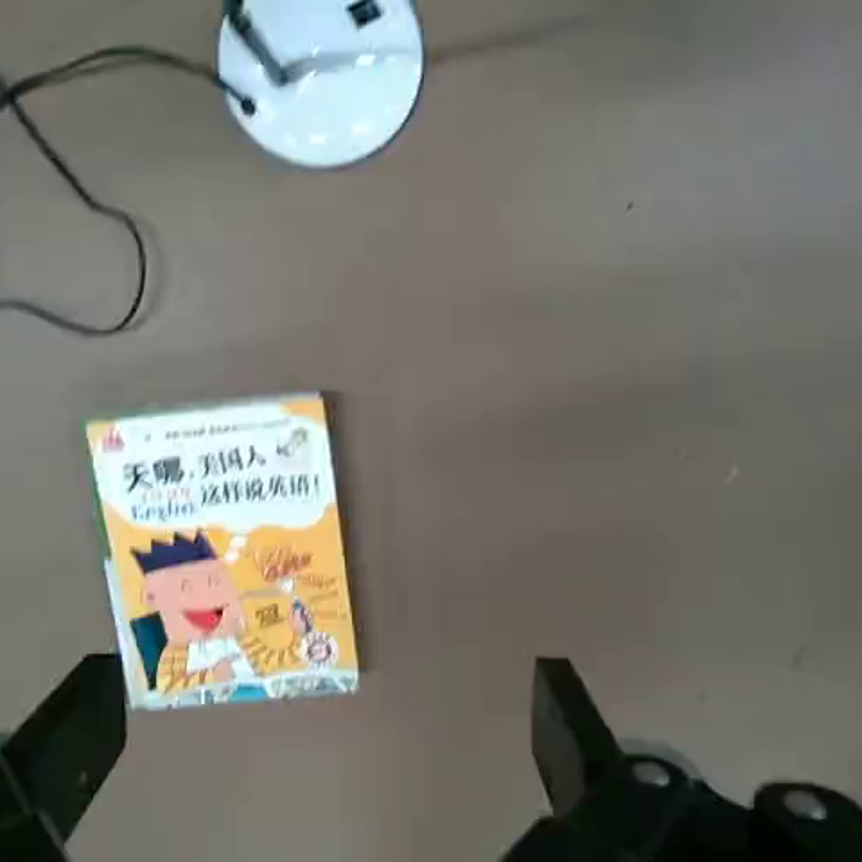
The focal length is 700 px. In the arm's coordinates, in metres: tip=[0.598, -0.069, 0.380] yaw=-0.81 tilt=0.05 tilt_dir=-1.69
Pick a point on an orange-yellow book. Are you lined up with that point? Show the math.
Orange-yellow book: at (216, 501)
Where the gripper would land: (350, 422)
Offset right in the picture ~ -0.101 m
Offset up in the picture ~ -0.055 m
Picture right, in the arm's axes = (cos(yaw), sin(yaw)) = (cos(-0.81), sin(-0.81)) = (0.689, -0.724)
Picture up, in the arm's axes = (-sin(yaw), cos(yaw)) = (0.724, 0.689)
Move = offset right * picture right + offset up * picture up = -0.101 * (0.689, -0.724) + (-0.055) * (0.724, 0.689) = (-0.109, 0.035) m
Target = tip + move = (0.598, -0.069) + (-0.109, 0.035) = (0.489, -0.034) m
Distance to move = sqrt((-0.109)**2 + 0.035**2) = 0.114 m
Lined up (within 0.02 m)? 0.114 >= 0.02, so no
